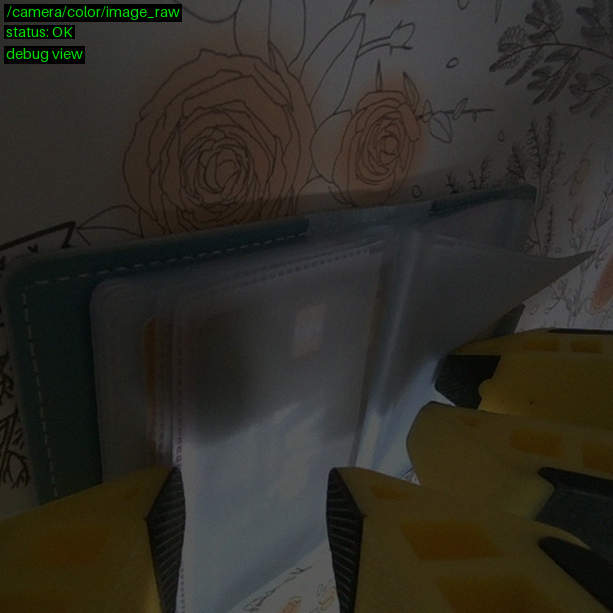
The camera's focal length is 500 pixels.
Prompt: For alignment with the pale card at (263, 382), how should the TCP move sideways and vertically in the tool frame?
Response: 0.001 meters to the right, then 0.015 meters up

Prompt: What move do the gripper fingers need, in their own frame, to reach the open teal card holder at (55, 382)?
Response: 0.033 meters to the left, then 0.026 meters up, then 0.003 meters back

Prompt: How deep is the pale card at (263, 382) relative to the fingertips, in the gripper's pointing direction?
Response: 0.013 meters

